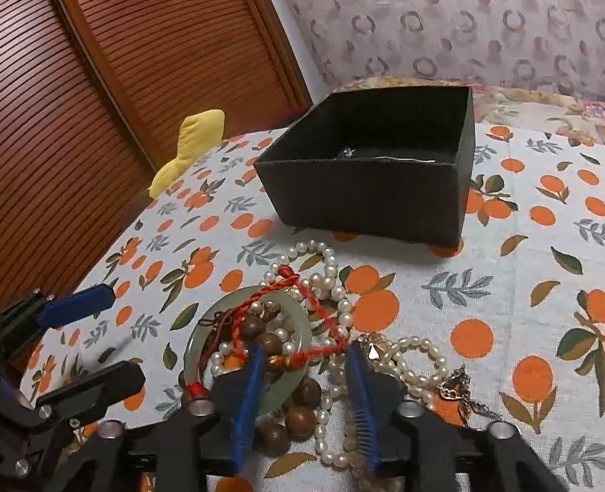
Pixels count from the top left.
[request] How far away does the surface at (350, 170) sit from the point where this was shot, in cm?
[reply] 16.2
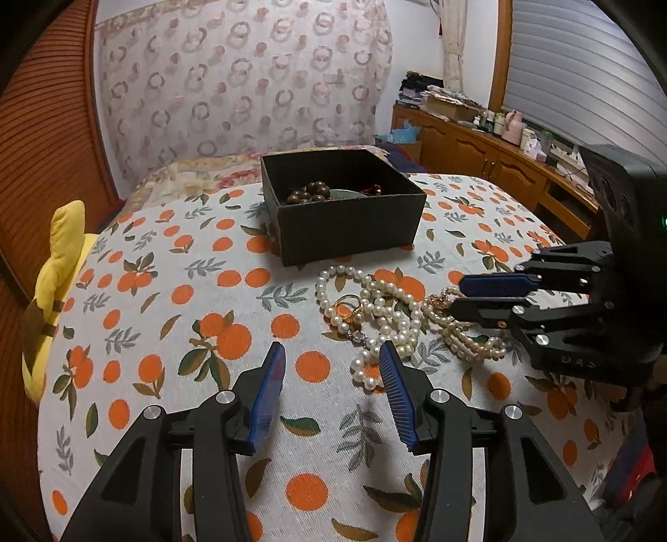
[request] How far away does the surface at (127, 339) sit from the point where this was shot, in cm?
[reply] 14.7
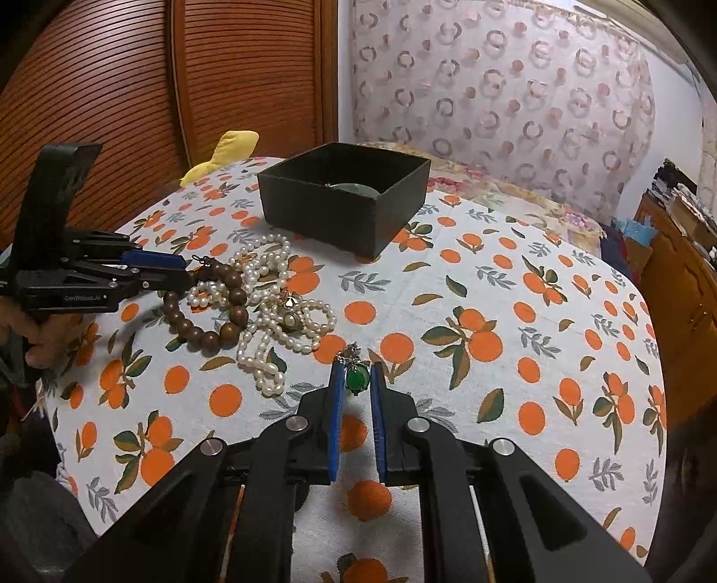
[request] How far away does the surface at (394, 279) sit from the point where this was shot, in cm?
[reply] 21.2
